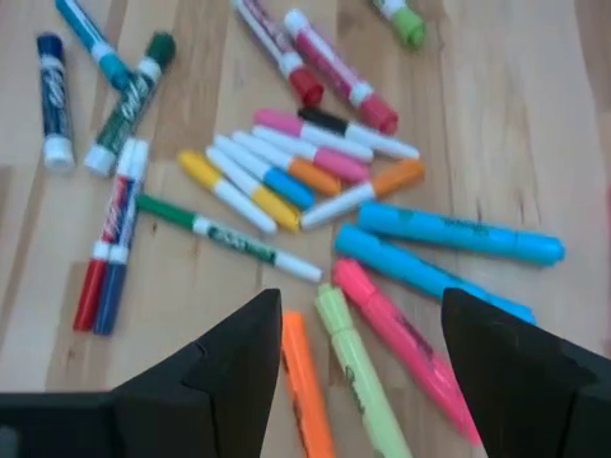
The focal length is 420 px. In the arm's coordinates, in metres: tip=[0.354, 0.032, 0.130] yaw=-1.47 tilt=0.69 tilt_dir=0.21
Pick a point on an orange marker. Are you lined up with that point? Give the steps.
Orange marker: pixel (304, 389)
Going straight down, the gripper lands at: (361, 338)
Gap right in the picture ~ -0.031 m
Gap up in the picture ~ -0.028 m
Picture right, in the arm's axes = (cos(yaw), sin(yaw)) = (cos(-1.47), sin(-1.47)) = (0.101, -0.995)
Picture up, in the arm's axes = (-sin(yaw), cos(yaw)) = (0.995, 0.101)
Move = gap right * picture right + gap up * picture up = -0.031 * (0.101, -0.995) + (-0.028) * (0.995, 0.101) = (-0.031, 0.028) m
Target = tip + move = (0.354, 0.032) + (-0.031, 0.028) = (0.323, 0.060) m
Distance to move = sqrt((-0.031)**2 + 0.028**2) = 0.042 m
Lined up (within 0.02 m)? 0.042 >= 0.02, so no
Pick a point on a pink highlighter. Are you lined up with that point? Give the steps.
Pink highlighter: pixel (432, 370)
Going straight down, the gripper lands at: (361, 338)
Gap right in the picture ~ 0.038 m
Gap up in the picture ~ -0.018 m
Picture right, in the arm's axes = (cos(yaw), sin(yaw)) = (cos(-1.47), sin(-1.47)) = (0.101, -0.995)
Picture up, in the arm's axes = (-sin(yaw), cos(yaw)) = (0.995, 0.101)
Move = gap right * picture right + gap up * picture up = 0.038 * (0.101, -0.995) + (-0.018) * (0.995, 0.101) = (-0.014, -0.040) m
Target = tip + move = (0.354, 0.032) + (-0.014, -0.040) = (0.340, -0.008) m
Distance to move = sqrt((-0.014)**2 + (-0.040)**2) = 0.042 m
Lined up (within 0.02 m)? 0.042 >= 0.02, so no
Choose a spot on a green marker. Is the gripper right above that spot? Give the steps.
Green marker: pixel (138, 93)
Going straight down, the gripper lands at: (361, 338)
Gap right in the picture ~ -0.156 m
Gap up in the picture ~ 0.172 m
Picture right, in the arm's axes = (cos(yaw), sin(yaw)) = (cos(-1.47), sin(-1.47)) = (0.101, -0.995)
Picture up, in the arm's axes = (-sin(yaw), cos(yaw)) = (0.995, 0.101)
Move = gap right * picture right + gap up * picture up = -0.156 * (0.101, -0.995) + 0.172 * (0.995, 0.101) = (0.155, 0.173) m
Target = tip + move = (0.354, 0.032) + (0.155, 0.173) = (0.509, 0.205) m
Distance to move = sqrt(0.155**2 + 0.173**2) = 0.232 m
Lined up (within 0.02 m)? 0.232 >= 0.02, so no
